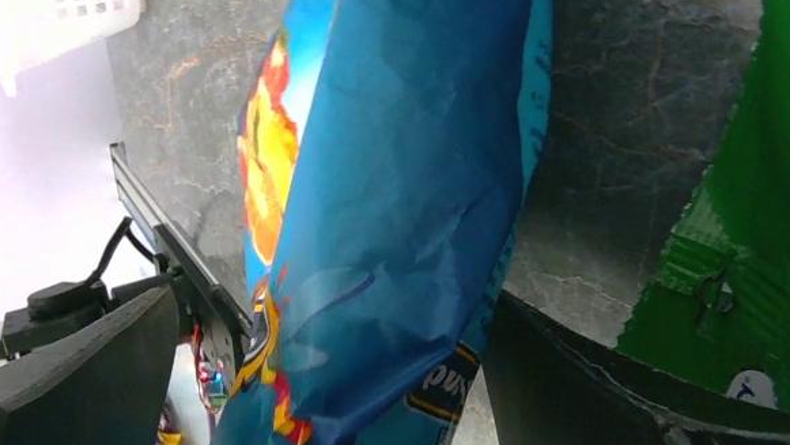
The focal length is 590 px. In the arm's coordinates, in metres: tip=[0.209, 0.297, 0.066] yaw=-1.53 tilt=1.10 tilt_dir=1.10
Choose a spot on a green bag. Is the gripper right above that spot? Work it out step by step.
Green bag: pixel (771, 312)
Where the gripper would land: (490, 249)
Gap right in the picture ≈ 0.077 m
Gap up in the picture ≈ 0.023 m (measured parallel to the ground, though from here the point appears below the landing spot)
Picture right, in the arm's axes = (cos(yaw), sin(yaw)) = (cos(-1.53), sin(-1.53)) = (0.041, -0.999)
Picture up, in the arm's axes = (-sin(yaw), cos(yaw)) = (0.999, 0.041)
Move = gap right × picture right + gap up × picture up = 0.077 × (0.041, -0.999) + 0.023 × (0.999, 0.041) = (0.026, -0.076) m
New position = tip + move = (0.209, 0.297) + (0.026, -0.076) = (0.235, 0.221) m
Length of the move = √(0.026² + (-0.076)²) = 0.080 m
Lined up (within 0.02 m)? 0.080 ≥ 0.02, so no
